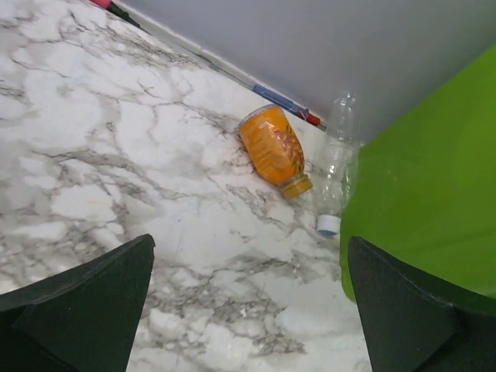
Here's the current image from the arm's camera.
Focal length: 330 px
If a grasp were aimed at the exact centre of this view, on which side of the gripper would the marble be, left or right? Left
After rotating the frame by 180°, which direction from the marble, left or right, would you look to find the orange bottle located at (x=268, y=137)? Left
